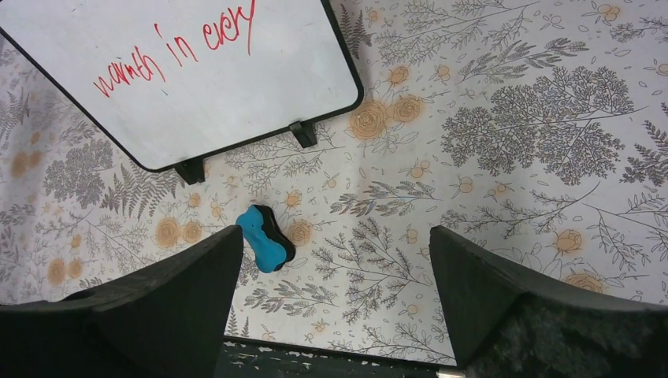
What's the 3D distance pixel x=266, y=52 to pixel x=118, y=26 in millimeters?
135 mm or so.
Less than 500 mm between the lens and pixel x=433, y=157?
yes
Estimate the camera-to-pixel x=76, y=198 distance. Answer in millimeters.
Somewhere near 504 mm.
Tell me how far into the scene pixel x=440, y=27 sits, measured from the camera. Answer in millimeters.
The camera is 348 mm from pixel x=440, y=27.
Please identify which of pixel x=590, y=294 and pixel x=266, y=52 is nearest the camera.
Going with pixel x=590, y=294.
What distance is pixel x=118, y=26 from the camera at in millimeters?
Estimated at 304 mm.
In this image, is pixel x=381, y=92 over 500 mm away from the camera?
no
